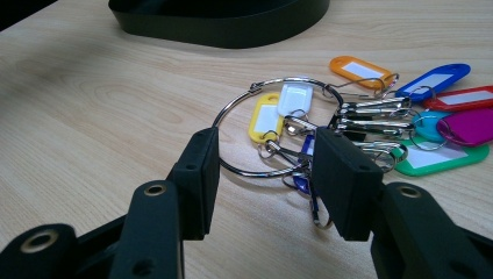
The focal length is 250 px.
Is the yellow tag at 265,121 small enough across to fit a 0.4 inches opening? no
